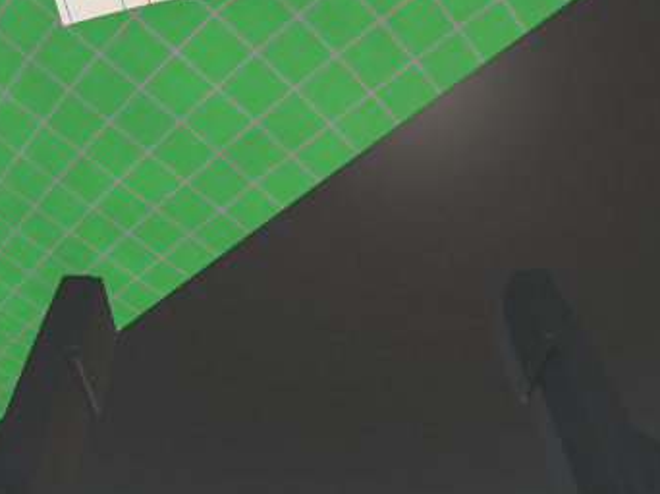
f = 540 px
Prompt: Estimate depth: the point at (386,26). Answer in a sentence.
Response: The distance from the camera to the point at (386,26) is 0.35 metres.

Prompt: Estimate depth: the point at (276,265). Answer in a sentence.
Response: As far as I can tell, the point at (276,265) is 1.56 metres from the camera.

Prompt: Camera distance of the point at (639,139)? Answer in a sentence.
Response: The camera sees the point at (639,139) at a depth of 1.35 metres.

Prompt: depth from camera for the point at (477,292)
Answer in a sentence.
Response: The z-distance from the camera to the point at (477,292) is 1.70 metres.

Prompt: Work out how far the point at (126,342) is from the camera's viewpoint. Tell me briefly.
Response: The camera depth at the point at (126,342) is 1.76 metres.

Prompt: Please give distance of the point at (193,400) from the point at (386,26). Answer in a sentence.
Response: The straight-line distance between the point at (193,400) and the point at (386,26) is 1.91 metres.

